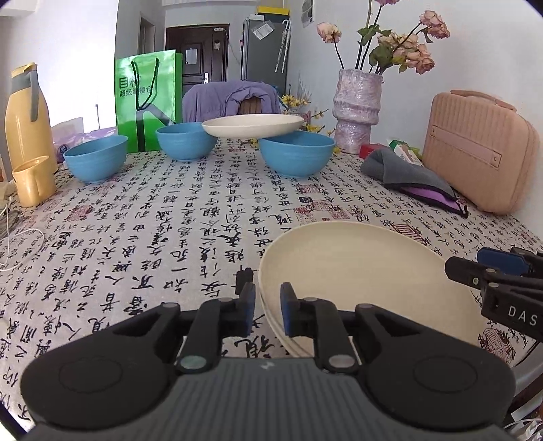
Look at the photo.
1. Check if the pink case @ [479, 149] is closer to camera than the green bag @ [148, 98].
yep
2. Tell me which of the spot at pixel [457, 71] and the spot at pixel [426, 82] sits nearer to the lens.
The spot at pixel [457, 71] is in front.
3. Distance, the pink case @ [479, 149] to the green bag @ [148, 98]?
About 30.6 inches apart.
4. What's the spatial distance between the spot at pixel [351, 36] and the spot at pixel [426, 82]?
They're about 31.1 inches apart.
